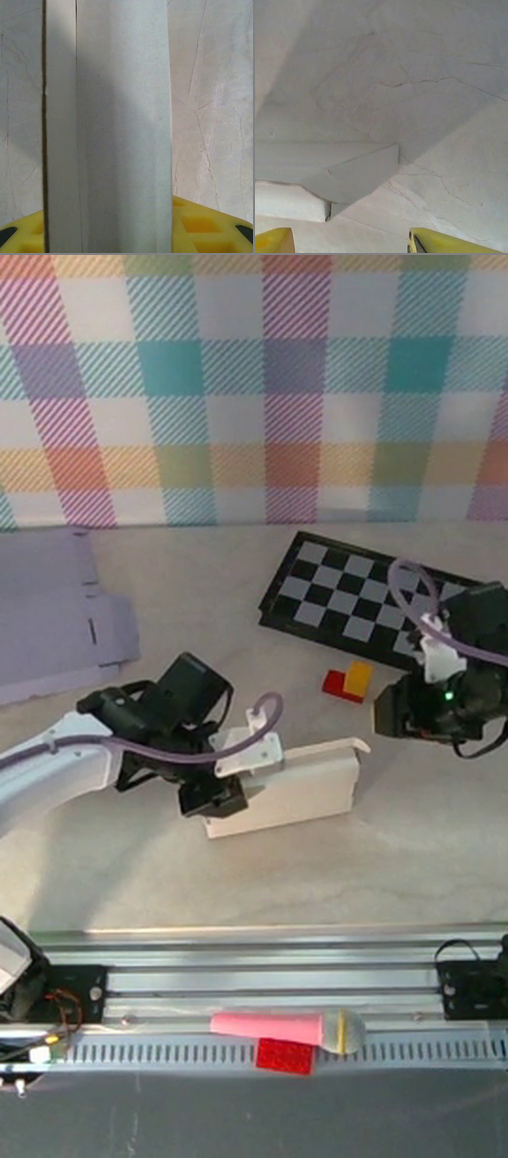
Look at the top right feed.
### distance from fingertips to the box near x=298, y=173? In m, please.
0.080 meters

